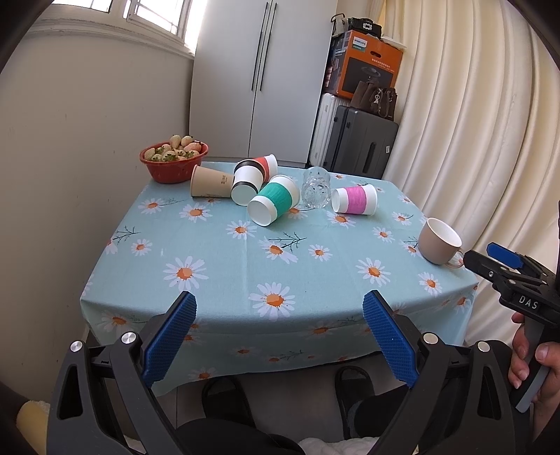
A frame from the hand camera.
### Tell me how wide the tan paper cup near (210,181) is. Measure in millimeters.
59 millimeters

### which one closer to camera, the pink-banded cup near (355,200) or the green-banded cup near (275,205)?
the green-banded cup

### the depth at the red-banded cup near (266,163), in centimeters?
50.4 centimeters

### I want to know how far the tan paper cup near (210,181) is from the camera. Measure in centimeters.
42.0 centimeters

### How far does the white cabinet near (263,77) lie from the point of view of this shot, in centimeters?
131.4 centimeters

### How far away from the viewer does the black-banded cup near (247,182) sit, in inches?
16.5 inches

